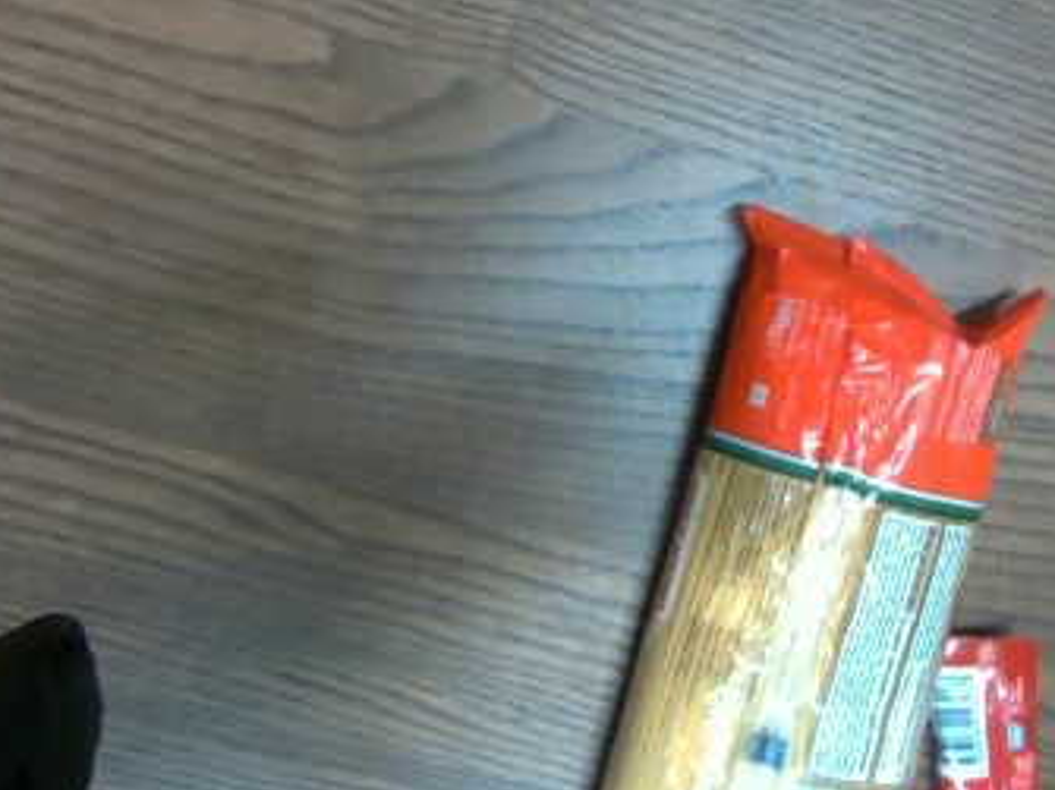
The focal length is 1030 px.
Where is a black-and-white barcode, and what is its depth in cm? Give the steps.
Location: (962, 684)
Edges: (955, 668), (964, 777)
Span in pixels = sqrt((964 - 955)**2 + (777 - 668)**2) = 109 px
Actual span ~ 3.4 cm
Depth = focal length * actual span / span in pixels = 1030 * 3.4 / 109 = 32.1 cm
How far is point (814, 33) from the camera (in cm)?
30.8
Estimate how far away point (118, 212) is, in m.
0.282
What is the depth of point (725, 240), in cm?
30.5
